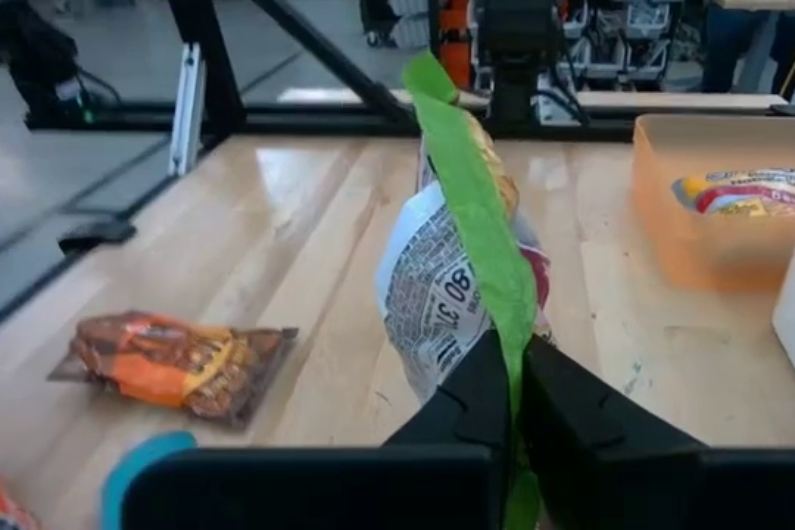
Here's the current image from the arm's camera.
From where the picture was taken, the brown packet near (172, 362) is about 278 mm away.
A ruler laid along the brown packet near (172, 362) would read about 120 mm.
